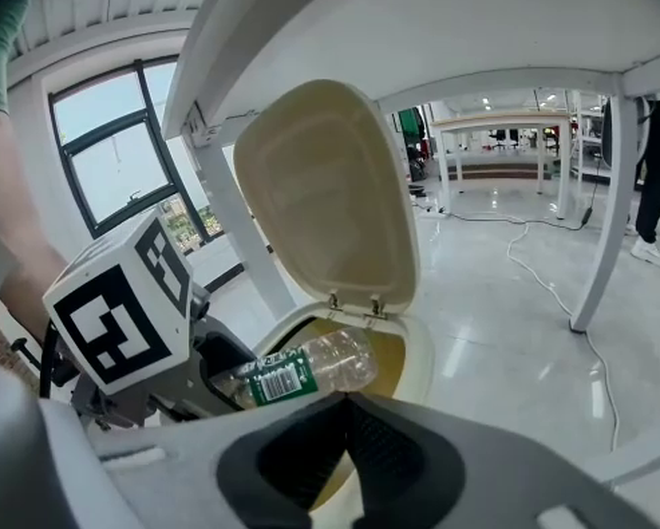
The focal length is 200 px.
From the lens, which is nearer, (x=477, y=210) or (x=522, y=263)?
(x=522, y=263)

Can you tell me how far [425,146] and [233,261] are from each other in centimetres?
472.2

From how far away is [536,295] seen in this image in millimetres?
536

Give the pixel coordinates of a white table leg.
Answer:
(608, 220)

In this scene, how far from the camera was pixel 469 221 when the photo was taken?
127.1 centimetres

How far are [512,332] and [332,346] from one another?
65.4 cm

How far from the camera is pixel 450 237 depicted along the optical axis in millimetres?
1141

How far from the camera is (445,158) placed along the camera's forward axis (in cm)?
132.0

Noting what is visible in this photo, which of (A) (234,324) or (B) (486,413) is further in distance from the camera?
(A) (234,324)

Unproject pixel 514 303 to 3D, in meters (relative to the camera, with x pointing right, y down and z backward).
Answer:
(0.675, 0.123, -0.555)

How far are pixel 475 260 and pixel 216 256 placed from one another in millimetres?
2048

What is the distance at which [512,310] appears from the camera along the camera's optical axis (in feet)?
1.762

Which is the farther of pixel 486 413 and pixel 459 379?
pixel 459 379

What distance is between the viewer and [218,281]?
181.5cm

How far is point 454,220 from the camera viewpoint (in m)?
1.367

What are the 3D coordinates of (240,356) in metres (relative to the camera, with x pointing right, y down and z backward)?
(-0.093, 0.091, -0.185)

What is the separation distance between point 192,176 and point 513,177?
13.231 ft

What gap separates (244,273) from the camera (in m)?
1.880
